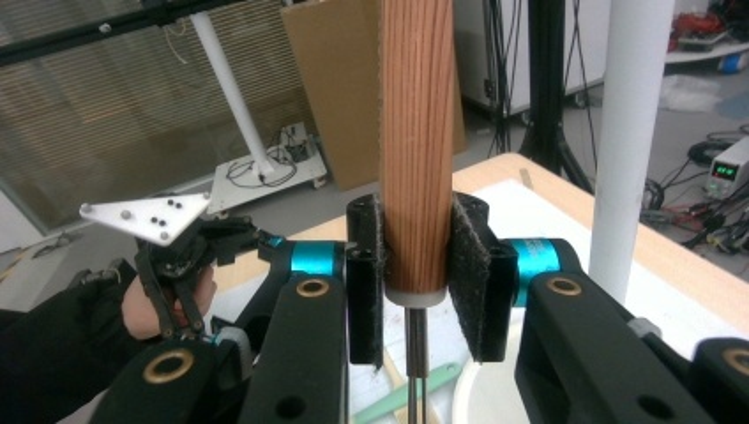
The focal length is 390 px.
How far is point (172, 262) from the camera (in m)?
0.334
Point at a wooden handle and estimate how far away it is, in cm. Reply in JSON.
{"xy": [417, 68], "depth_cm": 8.4}
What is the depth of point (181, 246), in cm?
33.5
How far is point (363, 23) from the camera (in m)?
1.627
